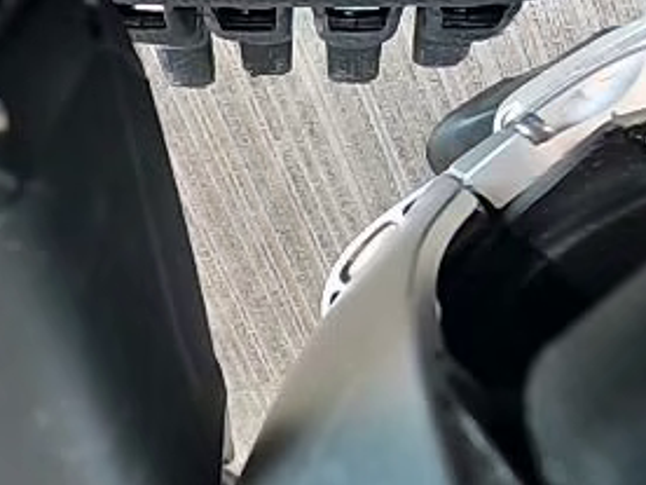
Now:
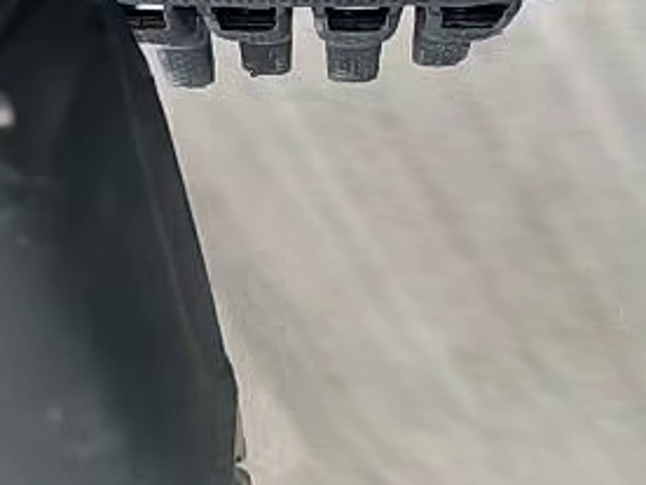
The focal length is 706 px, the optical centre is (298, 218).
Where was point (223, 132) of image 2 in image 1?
hidden
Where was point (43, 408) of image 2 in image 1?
on the gripper
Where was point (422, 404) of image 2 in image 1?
hidden
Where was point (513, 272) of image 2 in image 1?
[268, 256]
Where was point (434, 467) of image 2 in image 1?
hidden
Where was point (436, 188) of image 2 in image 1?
[209, 174]
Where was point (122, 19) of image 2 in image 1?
on the gripper
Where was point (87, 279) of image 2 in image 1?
on the gripper
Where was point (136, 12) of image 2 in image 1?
on the gripper
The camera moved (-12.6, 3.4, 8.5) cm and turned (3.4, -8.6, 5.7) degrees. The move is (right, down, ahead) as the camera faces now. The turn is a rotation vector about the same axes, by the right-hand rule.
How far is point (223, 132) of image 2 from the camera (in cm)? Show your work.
In image 1: hidden, so can't triangulate
Estimated depth ≈ 85.3 cm
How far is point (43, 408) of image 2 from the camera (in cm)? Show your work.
In image 1: it moves with the camera, so can't triangulate
Estimated depth ≈ 5.3 cm
